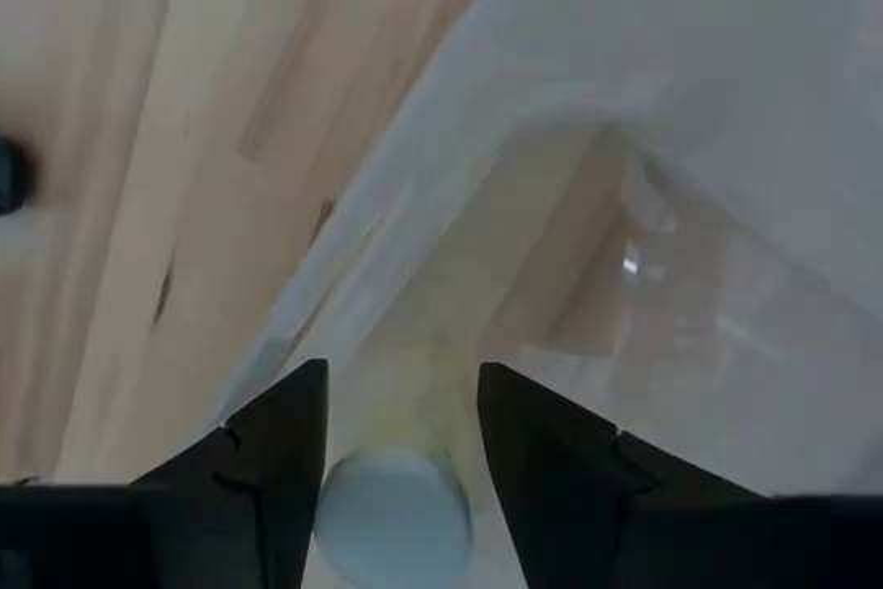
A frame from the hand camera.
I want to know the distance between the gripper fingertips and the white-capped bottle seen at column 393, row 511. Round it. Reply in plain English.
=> Roughly 3 centimetres.
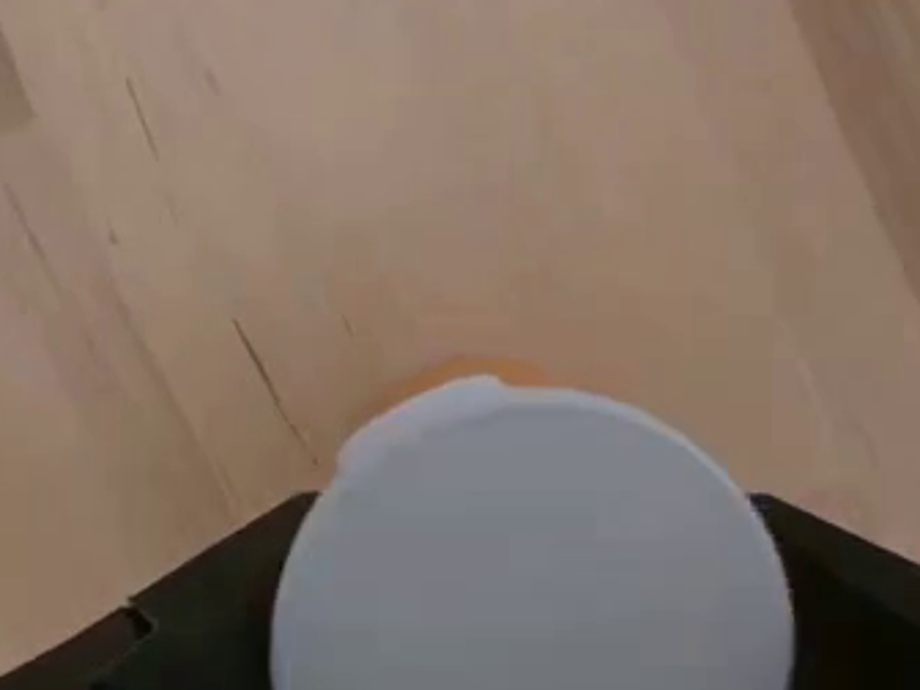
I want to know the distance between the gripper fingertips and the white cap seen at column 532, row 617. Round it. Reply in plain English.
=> Roughly 4 centimetres.
